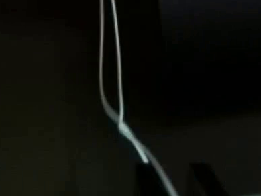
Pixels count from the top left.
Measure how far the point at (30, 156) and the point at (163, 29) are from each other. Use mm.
161
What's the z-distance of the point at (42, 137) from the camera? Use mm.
450
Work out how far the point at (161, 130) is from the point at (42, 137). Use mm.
111
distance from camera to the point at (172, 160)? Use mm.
390
